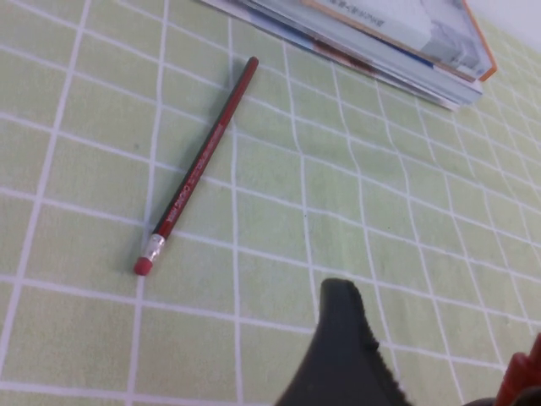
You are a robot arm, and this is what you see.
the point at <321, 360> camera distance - 8 cm
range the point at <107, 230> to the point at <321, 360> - 17 cm
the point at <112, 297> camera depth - 21 cm
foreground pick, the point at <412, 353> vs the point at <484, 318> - the point at <412, 353>
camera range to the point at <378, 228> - 33 cm
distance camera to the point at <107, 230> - 23 cm
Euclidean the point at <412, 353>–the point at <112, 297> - 17 cm
